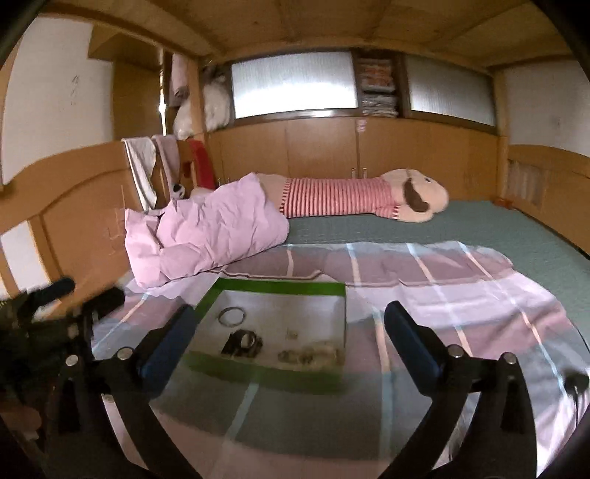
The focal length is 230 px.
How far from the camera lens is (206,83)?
104.1cm

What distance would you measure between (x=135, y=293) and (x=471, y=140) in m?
1.815

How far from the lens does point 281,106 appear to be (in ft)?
3.728

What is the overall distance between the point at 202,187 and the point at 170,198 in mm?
284

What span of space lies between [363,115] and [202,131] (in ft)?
2.986

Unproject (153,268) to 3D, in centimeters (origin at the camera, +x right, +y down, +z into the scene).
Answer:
(-38.9, 8.2, 55.2)

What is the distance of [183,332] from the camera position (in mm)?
92

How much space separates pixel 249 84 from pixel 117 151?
34.96 inches

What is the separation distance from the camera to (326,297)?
44.6cm

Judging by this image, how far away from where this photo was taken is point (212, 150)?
3.915 ft

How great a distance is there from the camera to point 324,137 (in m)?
1.114

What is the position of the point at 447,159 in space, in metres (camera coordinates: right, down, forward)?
(0.926, -0.479, 1.055)

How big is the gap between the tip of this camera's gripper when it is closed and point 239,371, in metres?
0.243

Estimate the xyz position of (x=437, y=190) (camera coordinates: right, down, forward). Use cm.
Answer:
(69.0, -23.5, 90.1)

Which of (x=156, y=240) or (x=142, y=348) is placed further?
(x=156, y=240)

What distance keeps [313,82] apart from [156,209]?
41.32 inches

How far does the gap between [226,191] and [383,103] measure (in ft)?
3.845

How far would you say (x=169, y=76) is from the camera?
1.026 m

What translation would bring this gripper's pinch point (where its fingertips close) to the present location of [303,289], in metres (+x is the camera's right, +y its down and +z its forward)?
(0.022, 0.063, 0.322)

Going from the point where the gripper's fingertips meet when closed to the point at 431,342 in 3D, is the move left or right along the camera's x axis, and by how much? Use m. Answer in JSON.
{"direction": "right", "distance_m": 0.054}

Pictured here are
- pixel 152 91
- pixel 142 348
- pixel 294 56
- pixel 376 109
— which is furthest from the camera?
pixel 152 91

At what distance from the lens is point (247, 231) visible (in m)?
0.691

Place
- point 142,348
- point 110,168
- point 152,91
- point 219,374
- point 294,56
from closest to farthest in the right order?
1. point 142,348
2. point 219,374
3. point 110,168
4. point 294,56
5. point 152,91

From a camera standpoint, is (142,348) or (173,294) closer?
(142,348)

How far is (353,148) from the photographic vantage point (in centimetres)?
111.8

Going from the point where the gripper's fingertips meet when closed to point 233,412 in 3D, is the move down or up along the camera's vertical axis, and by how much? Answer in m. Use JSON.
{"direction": "down", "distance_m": 0.219}
